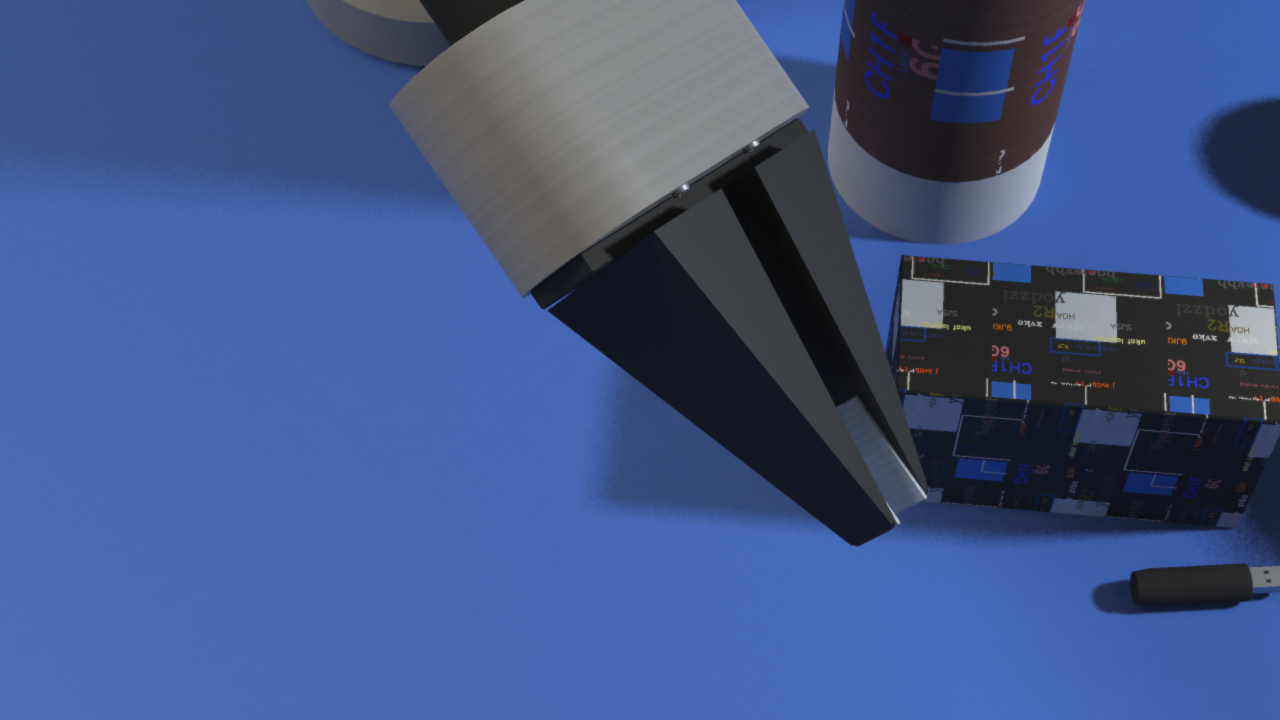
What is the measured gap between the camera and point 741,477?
79.2 centimetres

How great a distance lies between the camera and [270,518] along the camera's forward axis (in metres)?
0.78

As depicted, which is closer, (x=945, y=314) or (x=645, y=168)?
(x=645, y=168)

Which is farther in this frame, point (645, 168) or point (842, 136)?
point (842, 136)

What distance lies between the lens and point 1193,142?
0.88 metres

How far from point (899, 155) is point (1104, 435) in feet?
0.47

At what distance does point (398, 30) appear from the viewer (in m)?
0.88

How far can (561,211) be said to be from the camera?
52.7 centimetres

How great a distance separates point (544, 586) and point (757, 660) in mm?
81

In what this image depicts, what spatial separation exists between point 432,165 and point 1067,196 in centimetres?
39.1

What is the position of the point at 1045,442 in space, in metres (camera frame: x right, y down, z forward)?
(0.142, 0.029, 0.743)

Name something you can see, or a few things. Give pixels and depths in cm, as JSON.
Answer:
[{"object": "box", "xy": [1086, 388], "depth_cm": 72.6}]

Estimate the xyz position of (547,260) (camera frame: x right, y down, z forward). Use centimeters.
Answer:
(-2.3, -2.5, 53.2)

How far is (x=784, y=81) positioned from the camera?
1.916ft

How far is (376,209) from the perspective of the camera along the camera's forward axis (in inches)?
33.95

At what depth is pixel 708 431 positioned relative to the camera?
568 mm

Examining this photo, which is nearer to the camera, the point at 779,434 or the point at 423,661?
the point at 779,434

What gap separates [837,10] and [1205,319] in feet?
0.83
